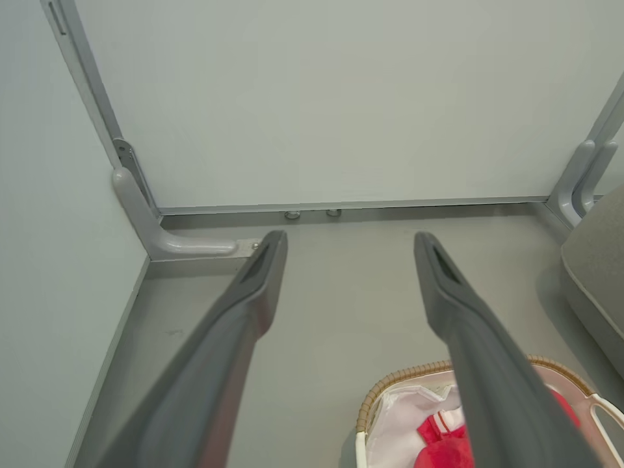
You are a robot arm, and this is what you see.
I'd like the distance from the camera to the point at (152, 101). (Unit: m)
0.519 m
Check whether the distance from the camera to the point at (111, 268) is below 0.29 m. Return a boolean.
false
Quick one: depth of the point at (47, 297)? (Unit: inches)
13.6 in
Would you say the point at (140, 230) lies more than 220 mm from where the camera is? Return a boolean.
true
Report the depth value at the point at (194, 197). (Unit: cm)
65.8 cm
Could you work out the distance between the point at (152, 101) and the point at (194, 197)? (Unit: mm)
198 mm
